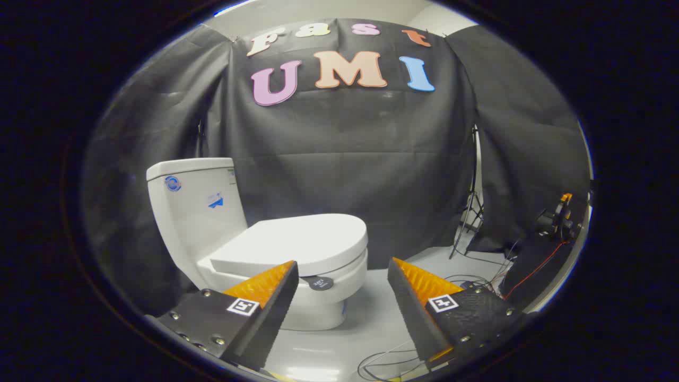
> Which of the pale floor at [371, 323] or the spot at pixel [234, 301] is the shorter distance from the camera?
It looks like the spot at pixel [234, 301] is nearer.
> Which of the spot at pixel [342, 172] or the spot at pixel [201, 249] is the shorter distance from the camera?
It looks like the spot at pixel [201, 249] is nearer.
> Work out how far the spot at pixel [480, 145] is from the camera's viewpoint.
I'd say 77.0cm.
> How far is the spot at pixel [337, 161] from me, looking through this camera?
Maybe 78.4cm.
> what is distance of the spot at pixel [252, 145] to the camera
76.8cm.
> Is the spot at pixel [373, 122] more distant from the camera than 150cm?
no
> Between the pale floor at [371, 323] and the spot at pixel [252, 145], how far is it?
Straight line: 108.6cm.
> distance the spot at pixel [342, 172] and the spot at pixel [201, 249]
roughly 67.6cm
